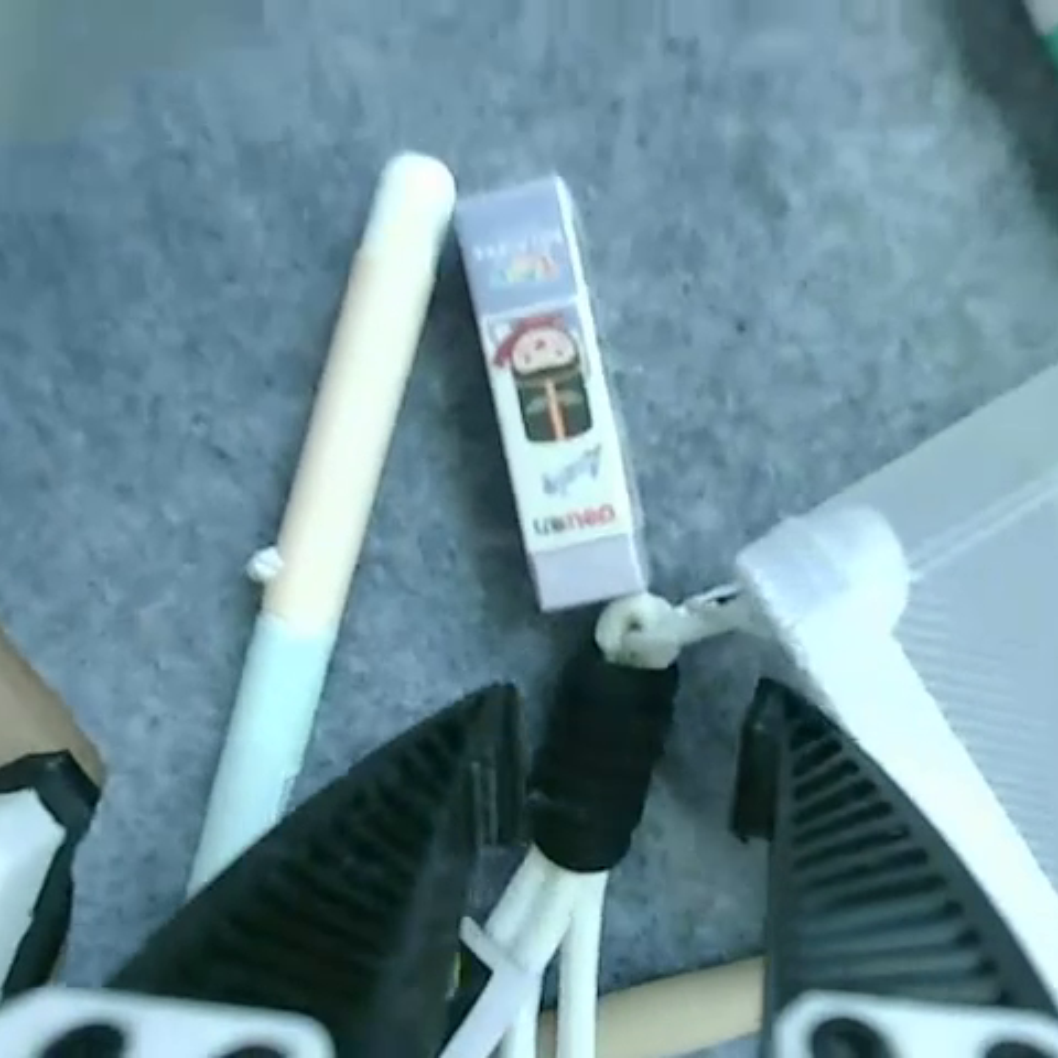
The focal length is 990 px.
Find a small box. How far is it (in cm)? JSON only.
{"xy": [563, 435], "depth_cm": 14.1}
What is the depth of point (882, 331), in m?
0.153
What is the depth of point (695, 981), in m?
0.153
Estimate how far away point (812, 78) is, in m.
0.152
